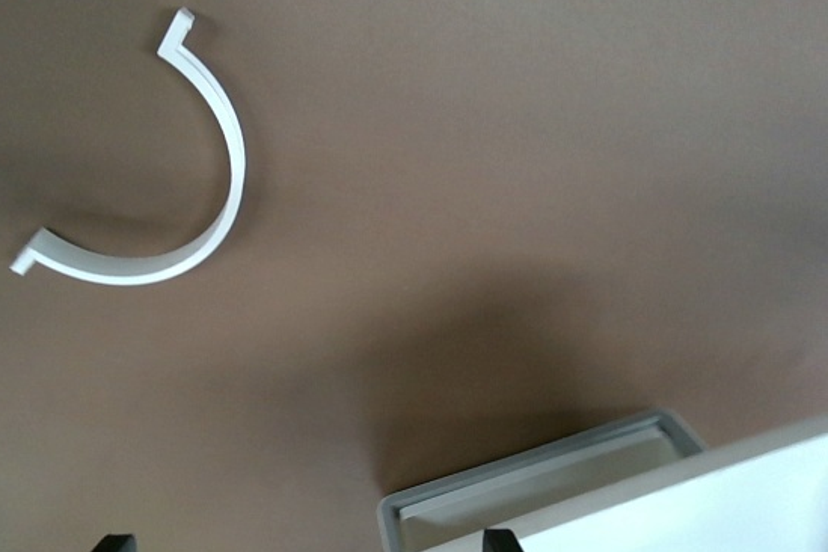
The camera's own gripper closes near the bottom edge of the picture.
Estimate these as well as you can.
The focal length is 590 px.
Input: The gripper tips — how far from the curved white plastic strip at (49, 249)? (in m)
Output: Something like 0.298 metres.
